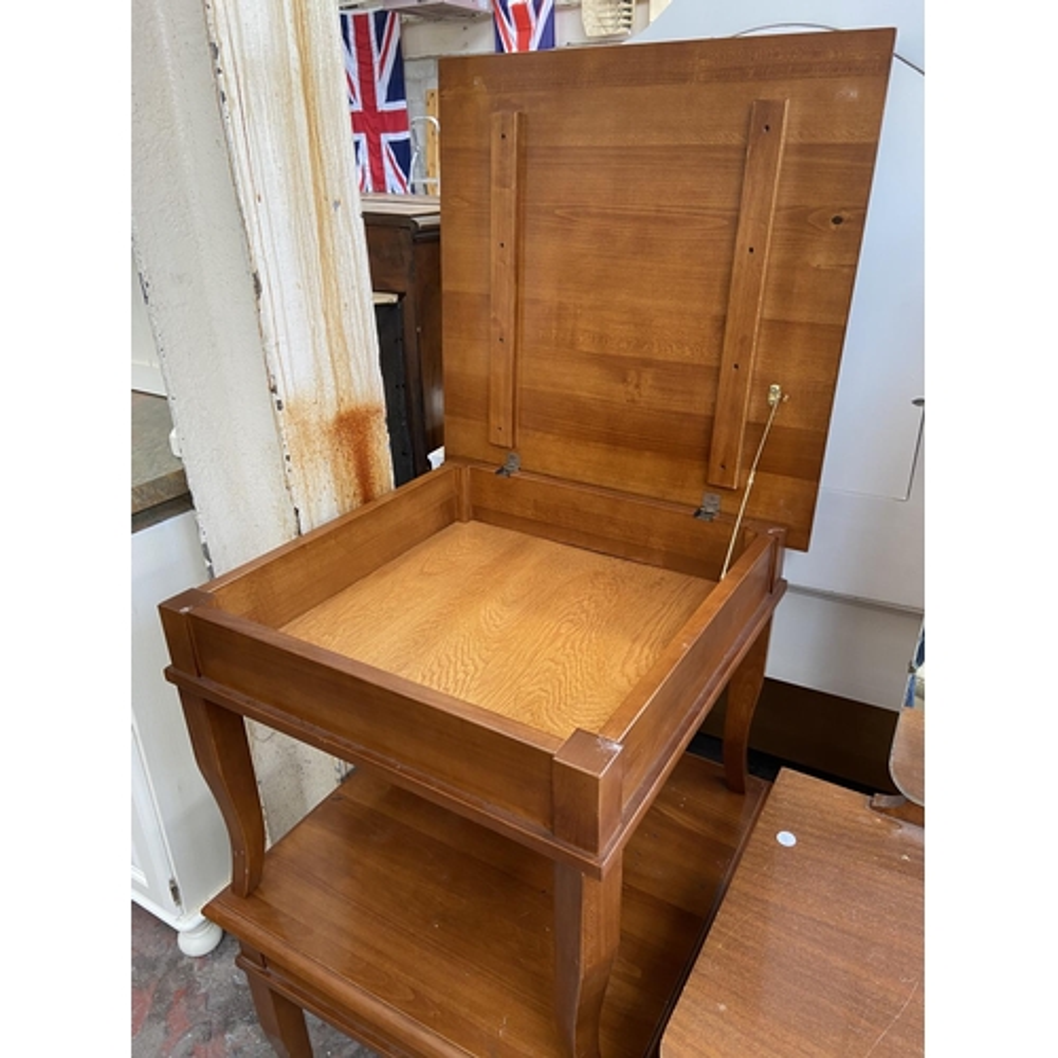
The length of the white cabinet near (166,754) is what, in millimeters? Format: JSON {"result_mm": 798}
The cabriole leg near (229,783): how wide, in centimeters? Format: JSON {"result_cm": 6.9}
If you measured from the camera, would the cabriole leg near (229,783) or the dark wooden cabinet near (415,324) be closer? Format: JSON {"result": "cabriole leg"}
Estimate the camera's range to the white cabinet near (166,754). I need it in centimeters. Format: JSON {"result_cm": 203.1}
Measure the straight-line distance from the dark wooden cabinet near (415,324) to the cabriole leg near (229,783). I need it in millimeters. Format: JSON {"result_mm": 980}
